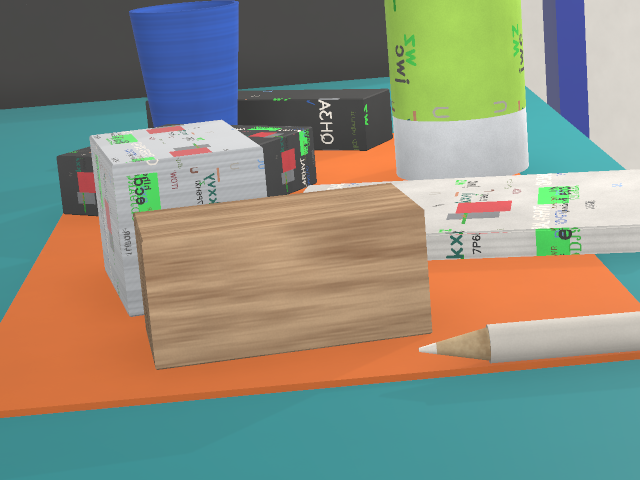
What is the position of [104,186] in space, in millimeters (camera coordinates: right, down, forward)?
(-107, -27, 750)

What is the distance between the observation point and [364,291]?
64.4 cm

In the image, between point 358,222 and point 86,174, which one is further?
point 86,174

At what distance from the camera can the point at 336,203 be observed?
66.4cm

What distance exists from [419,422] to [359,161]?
1.701 ft

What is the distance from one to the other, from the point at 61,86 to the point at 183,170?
83.0cm

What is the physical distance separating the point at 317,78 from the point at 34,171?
0.44 meters

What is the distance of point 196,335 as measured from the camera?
2.084ft

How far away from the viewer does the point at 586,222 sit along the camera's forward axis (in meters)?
0.77

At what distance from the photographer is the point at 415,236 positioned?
0.64 m

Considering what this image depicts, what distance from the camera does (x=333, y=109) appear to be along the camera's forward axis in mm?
1104

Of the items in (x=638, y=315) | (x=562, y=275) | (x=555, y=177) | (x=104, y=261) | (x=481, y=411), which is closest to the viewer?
(x=481, y=411)

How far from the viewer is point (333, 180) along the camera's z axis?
1.00 meters

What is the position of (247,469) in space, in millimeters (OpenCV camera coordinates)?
(-25, 80, 528)

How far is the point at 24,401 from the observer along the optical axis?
2.002 ft

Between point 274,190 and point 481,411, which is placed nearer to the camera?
point 481,411

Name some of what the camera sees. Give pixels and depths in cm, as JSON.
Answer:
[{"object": "block", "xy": [282, 274], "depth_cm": 63.6}]

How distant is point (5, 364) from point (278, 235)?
0.14 m
